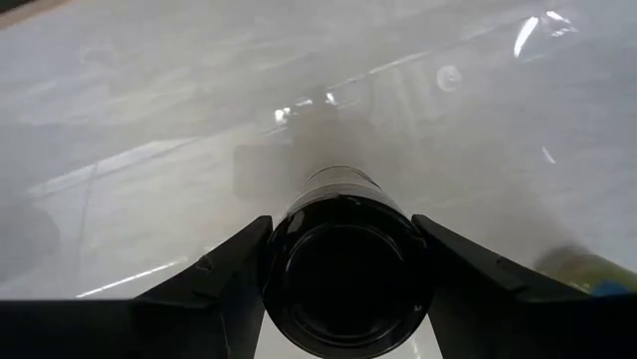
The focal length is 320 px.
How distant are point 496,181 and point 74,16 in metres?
0.270

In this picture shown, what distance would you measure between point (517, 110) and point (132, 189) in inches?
9.48

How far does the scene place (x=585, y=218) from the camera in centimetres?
20.8

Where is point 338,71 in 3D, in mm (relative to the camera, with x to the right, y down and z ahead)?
(13, -63, 191)

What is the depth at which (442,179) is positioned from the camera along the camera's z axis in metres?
0.202

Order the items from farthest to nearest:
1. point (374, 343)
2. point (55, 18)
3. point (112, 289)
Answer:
point (112, 289) > point (55, 18) > point (374, 343)

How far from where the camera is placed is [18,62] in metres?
0.187

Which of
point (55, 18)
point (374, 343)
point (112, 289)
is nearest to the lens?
point (374, 343)

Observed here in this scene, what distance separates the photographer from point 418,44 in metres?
0.190

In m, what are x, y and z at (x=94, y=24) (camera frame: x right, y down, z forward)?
(-0.128, -0.089, 0.185)

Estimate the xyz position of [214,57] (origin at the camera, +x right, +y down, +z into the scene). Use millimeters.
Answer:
(-59, -71, 189)

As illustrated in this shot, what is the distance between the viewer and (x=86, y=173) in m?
0.197

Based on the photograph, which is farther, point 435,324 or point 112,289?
point 112,289

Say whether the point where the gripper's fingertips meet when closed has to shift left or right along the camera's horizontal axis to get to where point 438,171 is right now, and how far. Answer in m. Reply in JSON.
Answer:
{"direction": "right", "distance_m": 0.065}

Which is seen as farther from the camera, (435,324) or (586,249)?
(586,249)

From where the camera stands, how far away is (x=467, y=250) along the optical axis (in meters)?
0.079

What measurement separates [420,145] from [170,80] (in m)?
0.154

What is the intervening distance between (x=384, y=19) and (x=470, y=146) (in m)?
0.092

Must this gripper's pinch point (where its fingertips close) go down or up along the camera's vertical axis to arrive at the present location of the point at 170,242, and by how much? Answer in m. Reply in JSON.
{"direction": "down", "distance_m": 0.022}

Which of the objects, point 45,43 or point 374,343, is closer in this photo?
point 374,343

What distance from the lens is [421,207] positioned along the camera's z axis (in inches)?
8.04

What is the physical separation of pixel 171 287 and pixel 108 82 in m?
0.177

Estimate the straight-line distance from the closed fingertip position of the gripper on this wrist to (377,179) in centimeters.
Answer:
9.7

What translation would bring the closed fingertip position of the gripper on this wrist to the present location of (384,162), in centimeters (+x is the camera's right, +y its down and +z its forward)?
(3.2, -2.9, 9.0)

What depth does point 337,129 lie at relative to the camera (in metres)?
0.196

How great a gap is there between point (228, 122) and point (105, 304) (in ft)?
0.554

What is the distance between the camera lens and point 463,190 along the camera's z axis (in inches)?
8.00
